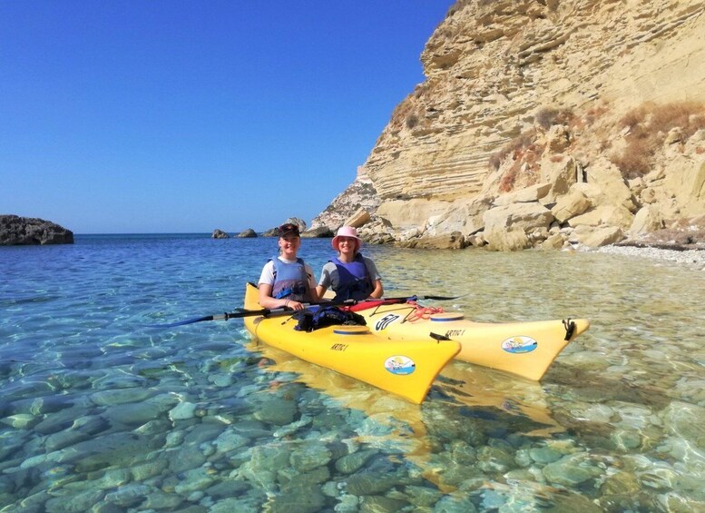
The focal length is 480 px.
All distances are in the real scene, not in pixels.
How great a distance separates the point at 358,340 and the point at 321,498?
5.88 feet

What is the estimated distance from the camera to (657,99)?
19.9 meters

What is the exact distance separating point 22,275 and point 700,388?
16.2m

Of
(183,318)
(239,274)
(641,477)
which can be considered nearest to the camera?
(641,477)

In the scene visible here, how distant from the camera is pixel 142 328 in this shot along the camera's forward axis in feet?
21.5

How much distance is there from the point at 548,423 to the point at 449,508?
1249 mm

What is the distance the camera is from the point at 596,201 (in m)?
19.1

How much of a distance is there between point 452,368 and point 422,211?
2732 cm

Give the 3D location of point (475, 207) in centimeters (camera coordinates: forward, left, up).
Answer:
(2380, -617, 245)

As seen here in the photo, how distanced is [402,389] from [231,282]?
30.5 ft

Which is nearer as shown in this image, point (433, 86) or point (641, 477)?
point (641, 477)

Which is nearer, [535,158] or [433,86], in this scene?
[535,158]

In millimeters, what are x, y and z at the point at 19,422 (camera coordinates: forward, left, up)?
(3387, 2368, -1181)

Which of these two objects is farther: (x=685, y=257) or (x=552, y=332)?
(x=685, y=257)

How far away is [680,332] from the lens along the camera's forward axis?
552cm

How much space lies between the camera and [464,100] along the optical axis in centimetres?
2988

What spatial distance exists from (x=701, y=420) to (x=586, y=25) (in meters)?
27.3

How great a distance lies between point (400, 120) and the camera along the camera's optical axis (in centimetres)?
3625

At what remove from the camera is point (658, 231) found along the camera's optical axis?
1531cm

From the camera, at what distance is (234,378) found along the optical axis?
4.39m

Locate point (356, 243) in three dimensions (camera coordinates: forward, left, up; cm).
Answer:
(566, -4, 15)

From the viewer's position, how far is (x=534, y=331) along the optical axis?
393cm

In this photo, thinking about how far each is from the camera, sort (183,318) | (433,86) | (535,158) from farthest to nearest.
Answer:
(433,86)
(535,158)
(183,318)
